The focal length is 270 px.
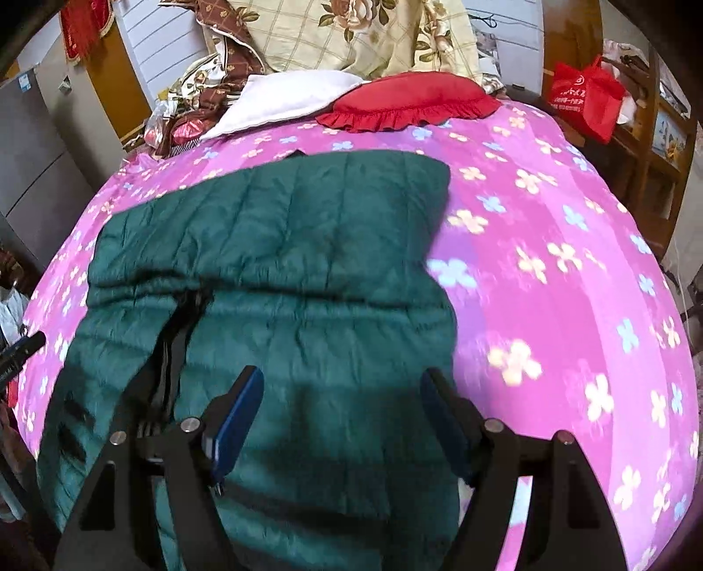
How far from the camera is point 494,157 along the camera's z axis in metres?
0.31

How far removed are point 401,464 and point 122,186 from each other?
3.160ft

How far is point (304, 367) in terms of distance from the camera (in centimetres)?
16.8

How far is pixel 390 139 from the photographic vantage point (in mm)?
392

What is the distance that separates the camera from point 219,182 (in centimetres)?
24.7

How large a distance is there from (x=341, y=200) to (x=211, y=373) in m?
0.16

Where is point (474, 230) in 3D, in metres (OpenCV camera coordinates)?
(0.139, -0.072, 0.245)

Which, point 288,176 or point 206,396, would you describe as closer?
point 206,396

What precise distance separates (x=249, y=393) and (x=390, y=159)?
8.85 inches

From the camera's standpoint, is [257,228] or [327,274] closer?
[327,274]

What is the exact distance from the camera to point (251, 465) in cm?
13.3

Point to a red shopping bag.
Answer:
(584,97)

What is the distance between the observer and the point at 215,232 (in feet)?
0.66

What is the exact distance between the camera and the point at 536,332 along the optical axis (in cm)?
17.4

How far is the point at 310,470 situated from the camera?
12.9 cm

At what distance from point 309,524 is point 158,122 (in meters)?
1.20

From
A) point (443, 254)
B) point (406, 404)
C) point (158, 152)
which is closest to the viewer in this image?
point (406, 404)

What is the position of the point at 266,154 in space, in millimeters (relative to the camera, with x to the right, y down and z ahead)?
(-136, -272, 439)
